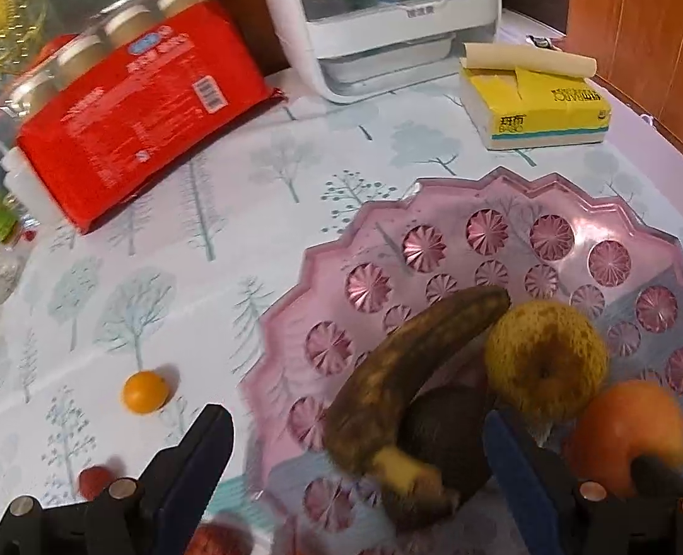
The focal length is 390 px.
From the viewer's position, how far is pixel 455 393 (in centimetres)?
17.2

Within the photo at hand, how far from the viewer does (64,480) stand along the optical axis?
232mm

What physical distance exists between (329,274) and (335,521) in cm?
12.9

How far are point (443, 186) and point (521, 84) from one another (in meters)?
0.17

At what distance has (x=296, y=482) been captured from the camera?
0.16 m

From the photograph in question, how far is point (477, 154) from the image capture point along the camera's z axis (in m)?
0.33

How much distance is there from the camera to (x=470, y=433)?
15.7 cm

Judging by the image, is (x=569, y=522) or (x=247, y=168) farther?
(x=247, y=168)

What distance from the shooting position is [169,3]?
12.99 inches

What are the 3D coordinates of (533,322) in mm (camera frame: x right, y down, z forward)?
(94, 21, 173)

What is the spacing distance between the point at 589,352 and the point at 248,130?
1.357ft

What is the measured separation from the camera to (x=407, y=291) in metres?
0.23

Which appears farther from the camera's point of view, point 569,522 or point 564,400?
point 564,400

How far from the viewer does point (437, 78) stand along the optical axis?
42.2cm

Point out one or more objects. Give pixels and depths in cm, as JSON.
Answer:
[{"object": "small red fruit", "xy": [94, 482], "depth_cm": 20.5}, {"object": "tabletop", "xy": [167, 274], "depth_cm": 32.7}, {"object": "banana", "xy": [419, 362], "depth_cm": 18.7}, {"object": "avocado", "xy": [444, 438], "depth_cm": 15.8}, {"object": "pear", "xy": [545, 362], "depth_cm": 16.7}]

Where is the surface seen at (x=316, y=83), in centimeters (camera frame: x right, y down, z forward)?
(-2.8, -21.1, 38.4)

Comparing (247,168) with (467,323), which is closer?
(467,323)

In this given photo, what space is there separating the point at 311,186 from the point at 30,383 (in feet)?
1.16
